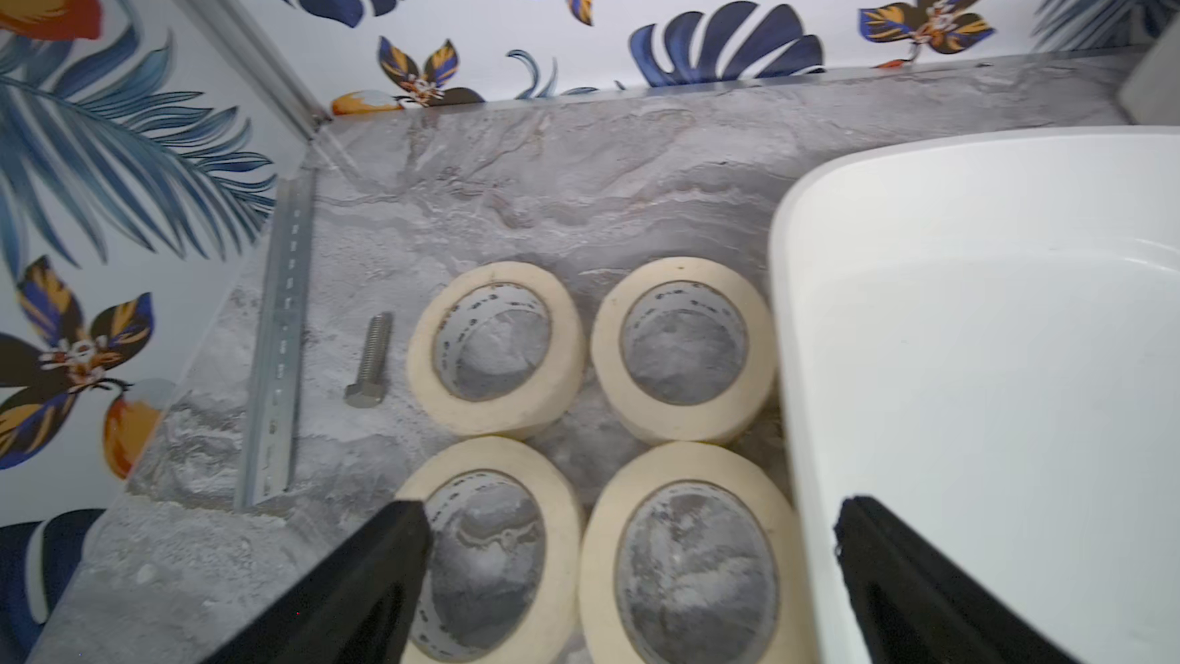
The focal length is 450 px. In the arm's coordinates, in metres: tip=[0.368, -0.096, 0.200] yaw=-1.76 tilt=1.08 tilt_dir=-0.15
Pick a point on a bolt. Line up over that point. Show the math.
Bolt: at (368, 358)
Going straight down, the gripper lands at: (661, 578)
Gap right in the image ≈ -0.207 m
Gap up in the image ≈ 0.129 m
Image right, in the arm's axes = (cos(yaw), sin(yaw)) = (cos(-1.76), sin(-1.76)) = (-0.188, -0.982)
Image up, in the arm's axes = (-sin(yaw), cos(yaw)) = (0.982, -0.188)
Move = gap right × image right + gap up × image up = -0.207 × (-0.188, -0.982) + 0.129 × (0.982, -0.188) = (0.166, 0.179) m
Target = tip + move = (0.368, -0.096) + (0.166, 0.179) = (0.534, 0.083) m
Length of the move = √(0.166² + 0.179²) = 0.244 m
Lined up already (within 0.02 m)? 0.244 ≥ 0.02, so no
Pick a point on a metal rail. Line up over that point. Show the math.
Metal rail: at (282, 347)
Going straight down, the gripper lands at: (661, 578)
Gap right in the image ≈ -0.291 m
Gap up in the image ≈ 0.147 m
Image right, in the arm's axes = (cos(yaw), sin(yaw)) = (cos(-1.76), sin(-1.76)) = (-0.188, -0.982)
Image up, in the arm's axes = (-sin(yaw), cos(yaw)) = (0.982, -0.188)
Move = gap right × image right + gap up × image up = -0.291 × (-0.188, -0.982) + 0.147 × (0.982, -0.188) = (0.199, 0.258) m
Target = tip + move = (0.368, -0.096) + (0.199, 0.258) = (0.567, 0.162) m
Length of the move = √(0.199² + 0.258²) = 0.326 m
Lined up already (within 0.02 m)? 0.326 ≥ 0.02, so no
